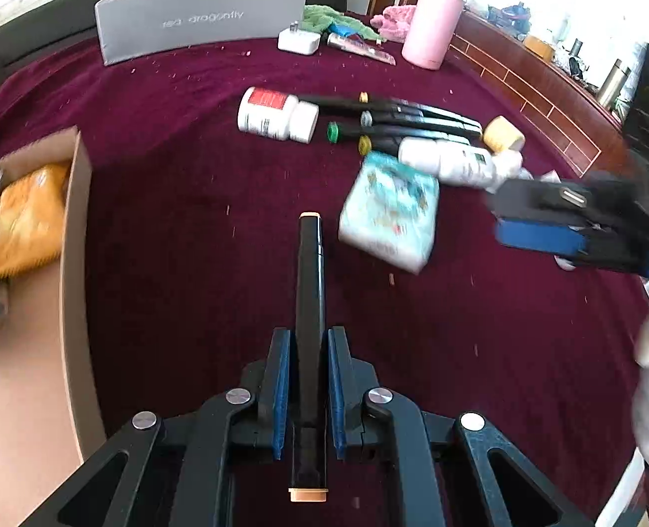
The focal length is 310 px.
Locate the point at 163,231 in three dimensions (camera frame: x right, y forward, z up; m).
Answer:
(-0.095, 0.163, 0.019)

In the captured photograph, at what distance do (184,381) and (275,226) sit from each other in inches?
3.99

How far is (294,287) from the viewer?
0.528ft

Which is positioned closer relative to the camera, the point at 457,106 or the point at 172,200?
the point at 172,200

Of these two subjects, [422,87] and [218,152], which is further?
[422,87]

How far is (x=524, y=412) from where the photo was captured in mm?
144

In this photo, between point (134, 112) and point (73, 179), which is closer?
point (73, 179)

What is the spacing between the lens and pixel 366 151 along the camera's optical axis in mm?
226

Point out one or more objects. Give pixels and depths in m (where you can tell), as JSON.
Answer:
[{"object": "white pill bottle", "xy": [276, 114], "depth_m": 0.200}, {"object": "orange packet", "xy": [27, 218]}, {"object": "long black marker", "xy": [309, 293], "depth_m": 0.130}, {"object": "pink flask", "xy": [433, 27], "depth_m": 0.329}, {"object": "charger", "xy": [298, 42], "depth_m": 0.317}, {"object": "white lotion bottle", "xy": [451, 161], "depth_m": 0.208}]

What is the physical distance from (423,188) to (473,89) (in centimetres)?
35.1

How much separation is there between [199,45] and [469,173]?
1.204 feet

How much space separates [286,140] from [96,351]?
19.7cm

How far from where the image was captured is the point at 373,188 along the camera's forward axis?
185mm

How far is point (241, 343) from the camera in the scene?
0.460 ft

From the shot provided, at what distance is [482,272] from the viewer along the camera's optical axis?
0.636 ft

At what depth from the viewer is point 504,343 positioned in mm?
167

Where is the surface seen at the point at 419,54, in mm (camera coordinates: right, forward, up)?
(152, 375, 319)

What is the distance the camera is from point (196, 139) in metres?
0.208
